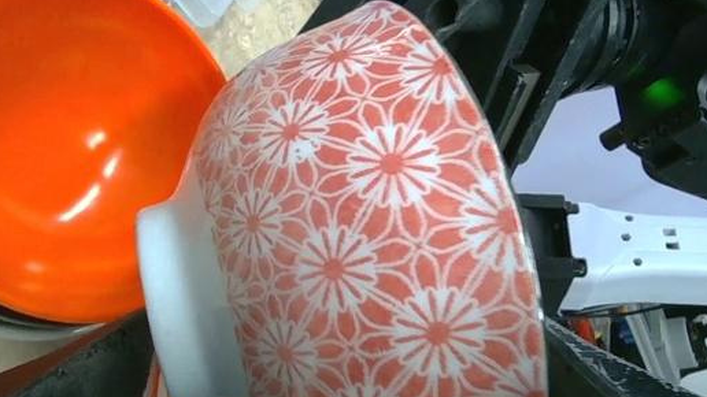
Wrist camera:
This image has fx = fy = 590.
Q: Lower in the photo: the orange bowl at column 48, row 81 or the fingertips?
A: the fingertips
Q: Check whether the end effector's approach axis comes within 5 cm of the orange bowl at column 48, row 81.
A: no
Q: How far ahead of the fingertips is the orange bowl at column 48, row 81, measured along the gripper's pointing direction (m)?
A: ~0.090 m
